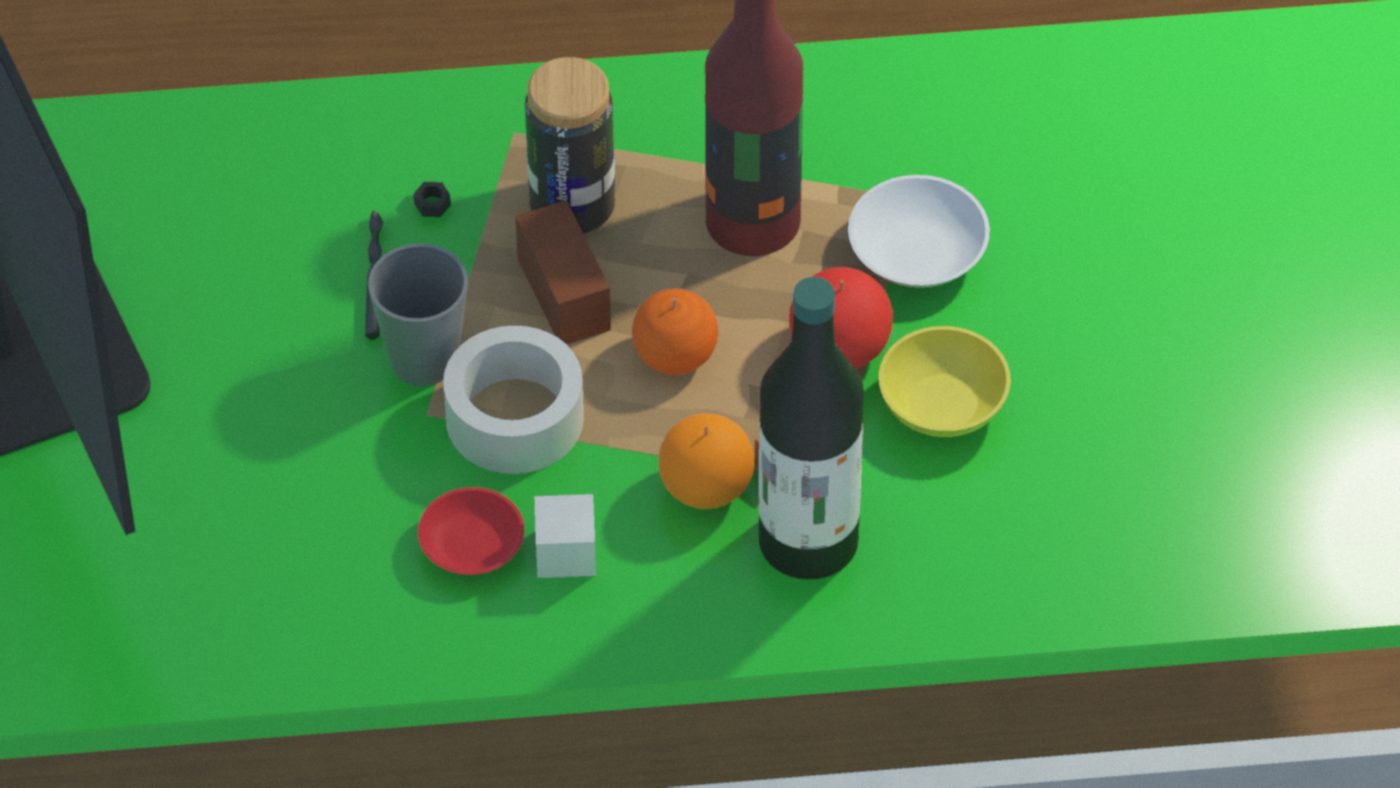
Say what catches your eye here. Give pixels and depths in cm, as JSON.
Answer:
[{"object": "block", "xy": [563, 273], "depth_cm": 402.5}]

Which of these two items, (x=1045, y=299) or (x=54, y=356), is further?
(x=1045, y=299)

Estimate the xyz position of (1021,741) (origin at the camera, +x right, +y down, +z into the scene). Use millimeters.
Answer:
(291, 315, 4708)

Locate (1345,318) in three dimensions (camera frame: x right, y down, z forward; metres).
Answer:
(0.505, -0.059, 4.065)

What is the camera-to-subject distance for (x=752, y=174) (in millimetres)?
4023

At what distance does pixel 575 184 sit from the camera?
13.321 feet

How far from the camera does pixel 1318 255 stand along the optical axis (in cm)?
410.3

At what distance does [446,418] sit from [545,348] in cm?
9.3

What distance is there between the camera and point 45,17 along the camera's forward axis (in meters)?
5.238

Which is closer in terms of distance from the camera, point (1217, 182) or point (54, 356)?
point (54, 356)

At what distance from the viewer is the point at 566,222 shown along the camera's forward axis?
4056mm

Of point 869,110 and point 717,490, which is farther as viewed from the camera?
point 869,110

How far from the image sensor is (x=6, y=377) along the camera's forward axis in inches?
158.35

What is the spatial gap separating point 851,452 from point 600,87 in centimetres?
39.6

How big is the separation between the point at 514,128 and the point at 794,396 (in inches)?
20.74

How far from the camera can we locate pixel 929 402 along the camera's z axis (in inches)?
157.94

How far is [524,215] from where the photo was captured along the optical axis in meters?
4.060

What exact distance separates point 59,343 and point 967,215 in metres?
0.758
